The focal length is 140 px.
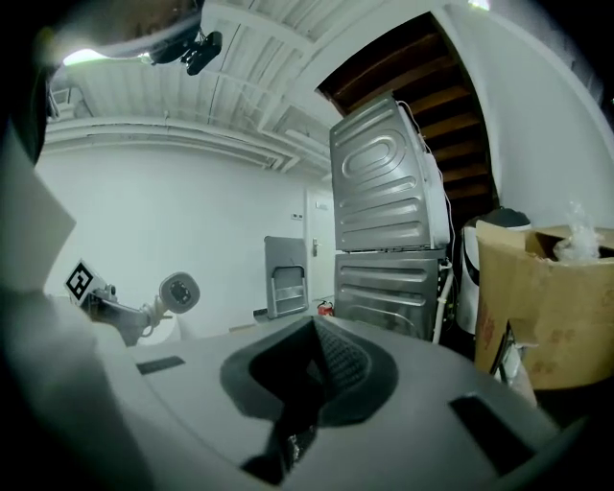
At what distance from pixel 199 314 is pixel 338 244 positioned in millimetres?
1838

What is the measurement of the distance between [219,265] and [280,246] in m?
0.847

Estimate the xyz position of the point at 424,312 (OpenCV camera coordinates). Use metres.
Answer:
(0.423, 0.258, 0.431)

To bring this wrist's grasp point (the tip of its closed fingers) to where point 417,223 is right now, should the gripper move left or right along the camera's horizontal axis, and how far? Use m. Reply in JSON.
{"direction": "right", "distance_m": 0.405}

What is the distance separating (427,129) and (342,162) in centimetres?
144.2

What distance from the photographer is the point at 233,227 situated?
5.841 feet

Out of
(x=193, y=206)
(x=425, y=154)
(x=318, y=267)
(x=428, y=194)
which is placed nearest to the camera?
(x=428, y=194)

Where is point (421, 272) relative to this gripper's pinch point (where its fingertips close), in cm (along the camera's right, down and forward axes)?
(41.3, 5.5, 34.8)

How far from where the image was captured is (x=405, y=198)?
505mm

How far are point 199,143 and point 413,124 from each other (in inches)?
89.61

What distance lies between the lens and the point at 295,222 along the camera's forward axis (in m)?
2.420

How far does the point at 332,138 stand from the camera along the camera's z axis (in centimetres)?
81.7

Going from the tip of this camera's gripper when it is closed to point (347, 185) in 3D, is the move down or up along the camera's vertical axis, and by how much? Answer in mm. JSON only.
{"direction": "up", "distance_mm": 366}

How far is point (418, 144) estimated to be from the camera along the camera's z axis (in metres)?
0.482

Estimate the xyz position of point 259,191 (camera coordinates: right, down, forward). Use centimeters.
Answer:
(-80.2, -80.2, 205.7)

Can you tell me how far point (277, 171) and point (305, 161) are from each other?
0.561m

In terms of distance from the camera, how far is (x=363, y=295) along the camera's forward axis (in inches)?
25.57

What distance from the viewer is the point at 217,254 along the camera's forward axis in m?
1.620

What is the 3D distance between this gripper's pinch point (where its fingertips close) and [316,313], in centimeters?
214.1

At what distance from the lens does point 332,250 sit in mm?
2921

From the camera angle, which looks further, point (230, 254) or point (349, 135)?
point (230, 254)

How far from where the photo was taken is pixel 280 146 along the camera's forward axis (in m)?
1.785

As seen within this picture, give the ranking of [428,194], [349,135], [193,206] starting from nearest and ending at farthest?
[428,194], [349,135], [193,206]

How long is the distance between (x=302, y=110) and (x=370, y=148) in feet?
4.061

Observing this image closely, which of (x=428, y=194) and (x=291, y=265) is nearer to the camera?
(x=428, y=194)

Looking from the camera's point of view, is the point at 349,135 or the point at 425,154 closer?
the point at 425,154

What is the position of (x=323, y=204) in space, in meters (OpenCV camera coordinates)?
(0.242, -0.802, 2.894)
